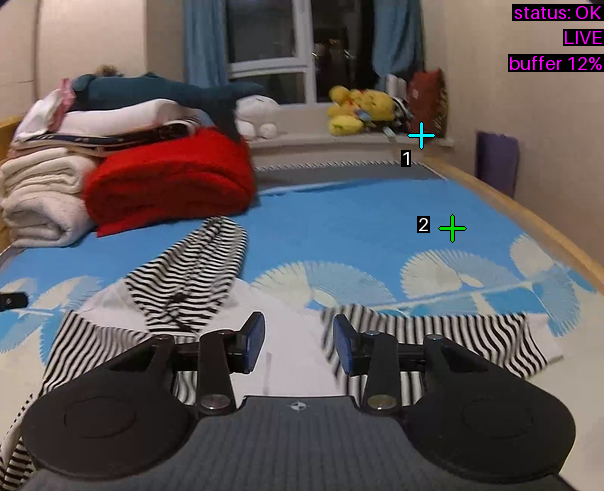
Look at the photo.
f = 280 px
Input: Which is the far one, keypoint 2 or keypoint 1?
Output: Keypoint 1.
